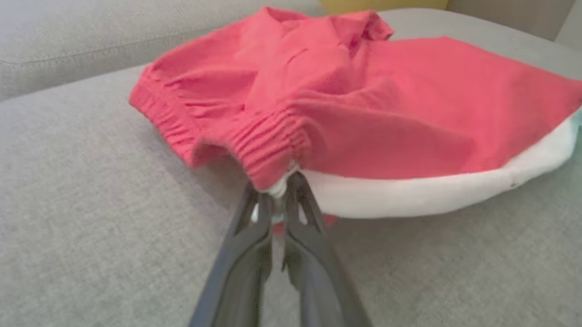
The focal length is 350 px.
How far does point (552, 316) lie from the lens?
0.475 ft

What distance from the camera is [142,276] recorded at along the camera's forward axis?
133mm

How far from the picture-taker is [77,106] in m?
0.229

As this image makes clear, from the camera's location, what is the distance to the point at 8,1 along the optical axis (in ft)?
1.481

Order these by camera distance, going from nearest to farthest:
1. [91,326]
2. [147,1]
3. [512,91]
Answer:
1. [91,326]
2. [512,91]
3. [147,1]

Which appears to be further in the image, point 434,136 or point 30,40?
point 30,40

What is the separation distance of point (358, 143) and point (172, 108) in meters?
0.101

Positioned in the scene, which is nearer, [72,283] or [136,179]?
[72,283]

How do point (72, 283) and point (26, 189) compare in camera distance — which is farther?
point (26, 189)

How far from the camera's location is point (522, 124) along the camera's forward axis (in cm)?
20.7

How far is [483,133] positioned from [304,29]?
13.6cm

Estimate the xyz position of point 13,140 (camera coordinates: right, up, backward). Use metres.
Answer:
(-0.163, 0.014, -0.193)

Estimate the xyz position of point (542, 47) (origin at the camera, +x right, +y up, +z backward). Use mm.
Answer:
(308, 143, -425)

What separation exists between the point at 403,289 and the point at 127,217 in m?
0.122

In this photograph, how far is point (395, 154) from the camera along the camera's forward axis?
14.9 cm

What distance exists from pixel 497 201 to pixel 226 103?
0.514ft

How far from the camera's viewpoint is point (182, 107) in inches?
7.16

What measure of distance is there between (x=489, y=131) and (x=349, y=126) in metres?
0.117

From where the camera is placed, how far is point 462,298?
0.472 ft

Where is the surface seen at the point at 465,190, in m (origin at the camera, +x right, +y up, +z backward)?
(0.076, -0.012, -0.155)

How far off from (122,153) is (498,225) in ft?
0.654

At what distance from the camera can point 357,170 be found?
5.47 inches

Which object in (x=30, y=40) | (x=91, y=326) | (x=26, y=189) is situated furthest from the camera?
(x=30, y=40)
